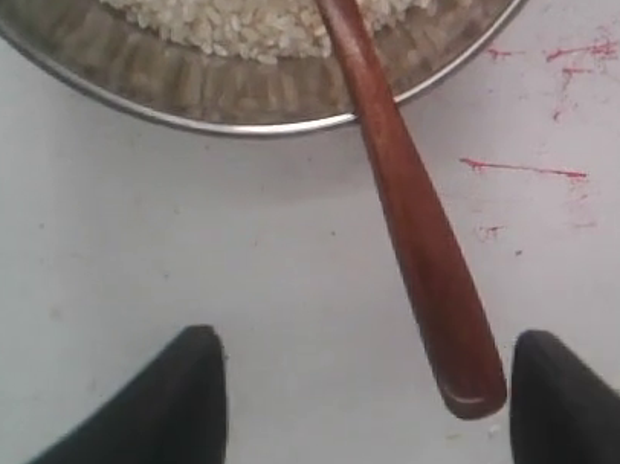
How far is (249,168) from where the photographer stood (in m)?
0.233

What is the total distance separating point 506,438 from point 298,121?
0.572 feet

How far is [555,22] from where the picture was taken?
227mm

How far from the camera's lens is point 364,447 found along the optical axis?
273 mm

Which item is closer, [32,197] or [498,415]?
[32,197]

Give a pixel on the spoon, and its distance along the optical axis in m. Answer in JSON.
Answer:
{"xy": [410, 205], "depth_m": 0.153}

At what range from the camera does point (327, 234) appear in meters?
0.243

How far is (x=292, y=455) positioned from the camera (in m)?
0.271

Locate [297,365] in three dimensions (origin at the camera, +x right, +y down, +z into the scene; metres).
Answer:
(-0.004, 0.046, 0.259)

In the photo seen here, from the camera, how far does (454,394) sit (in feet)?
0.538

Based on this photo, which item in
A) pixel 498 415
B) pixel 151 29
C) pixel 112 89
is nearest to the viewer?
pixel 112 89

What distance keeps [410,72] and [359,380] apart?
5.21 inches

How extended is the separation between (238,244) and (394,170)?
3.87 inches

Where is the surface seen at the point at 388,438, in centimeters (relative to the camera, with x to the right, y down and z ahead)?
(2.9, 7.5, 27.4)

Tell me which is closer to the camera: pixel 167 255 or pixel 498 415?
pixel 167 255

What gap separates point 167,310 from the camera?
246mm

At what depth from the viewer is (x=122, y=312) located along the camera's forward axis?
0.802 feet

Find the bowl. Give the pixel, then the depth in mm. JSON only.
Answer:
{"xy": [112, 66], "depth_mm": 160}

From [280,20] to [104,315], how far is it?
4.52 inches
